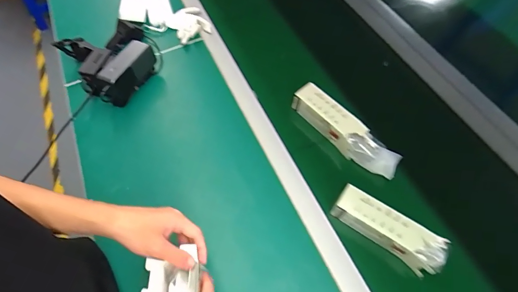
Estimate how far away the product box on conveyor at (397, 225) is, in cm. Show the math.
Endpoints: (335, 202), (445, 265)
Actual size ≈ 20.4 cm
Size in the image = √((445 − 335)² + (265 − 202)²) = 127 px
Focal length ≈ 310 px
Distance = focal length × actual size / size in the image = 310 × 20.4 / 127 = 49.8 cm
